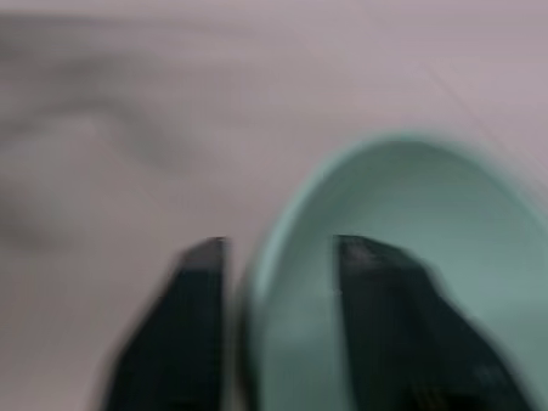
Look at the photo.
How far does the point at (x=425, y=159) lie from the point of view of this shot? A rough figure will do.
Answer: approximately 15 centimeters
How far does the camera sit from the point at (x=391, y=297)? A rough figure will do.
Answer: approximately 8 centimeters
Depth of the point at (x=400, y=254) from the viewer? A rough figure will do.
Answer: approximately 8 centimeters
